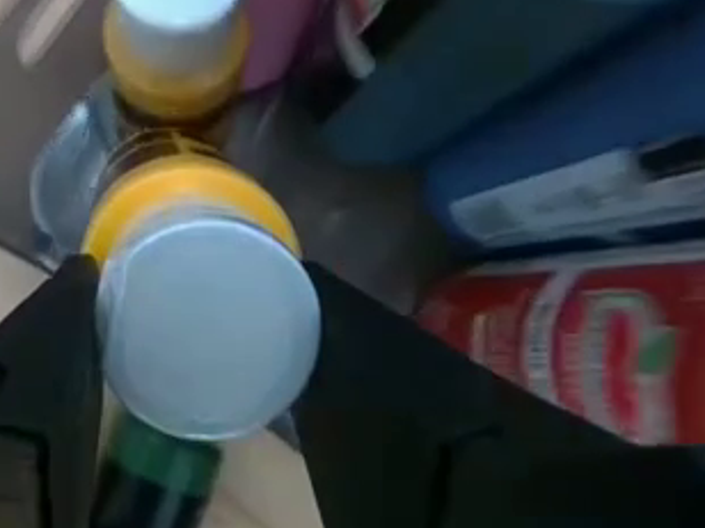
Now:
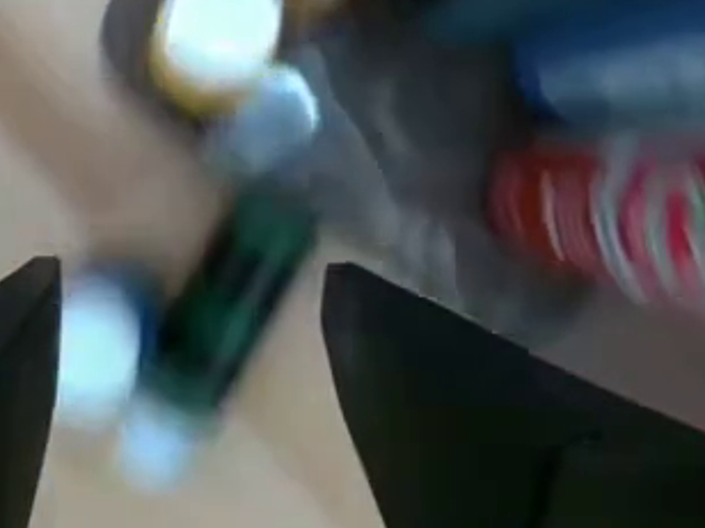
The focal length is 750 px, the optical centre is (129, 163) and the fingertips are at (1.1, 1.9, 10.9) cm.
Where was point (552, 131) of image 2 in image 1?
[481, 256]
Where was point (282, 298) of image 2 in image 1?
out of view
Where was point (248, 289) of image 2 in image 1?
out of view
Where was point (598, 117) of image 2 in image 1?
[524, 239]
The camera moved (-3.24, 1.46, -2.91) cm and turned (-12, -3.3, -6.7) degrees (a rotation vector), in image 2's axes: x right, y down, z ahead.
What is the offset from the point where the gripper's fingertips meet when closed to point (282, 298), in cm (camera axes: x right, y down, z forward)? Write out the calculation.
Same point in image 1: out of view, so can't triangulate
Depth by eye ≈ 24.0 cm
Right of the camera = (x - centre x) · depth / focal length = (282 - 129) · 24.0 / 750 = 4.9 cm
Down from the camera = (y - centre y) · depth / focal length = (298 - 163) · 24.0 / 750 = 4.3 cm
From the fingertips = (right, down, depth) - fingertips = (4.9, 4.3, 24.0) - (1.1, 1.9, 10.9) = (3.8, 2.4, 13.1) cm
Is that point where the fingertips would close? no
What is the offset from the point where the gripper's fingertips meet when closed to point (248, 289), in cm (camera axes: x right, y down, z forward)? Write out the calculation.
Same point in image 1: out of view, so can't triangulate
Depth by eye ≈ 23.7 cm
Right of the camera = (x - centre x) · depth / focal length = (248 - 129) · 23.7 / 750 = 3.8 cm
Down from the camera = (y - centre y) · depth / focal length = (289 - 163) · 23.7 / 750 = 4.0 cm
From the fingertips = (right, down, depth) - fingertips = (3.8, 4.0, 23.7) - (1.1, 1.9, 10.9) = (2.7, 2.1, 12.8) cm
Is that point where the fingertips would close? no
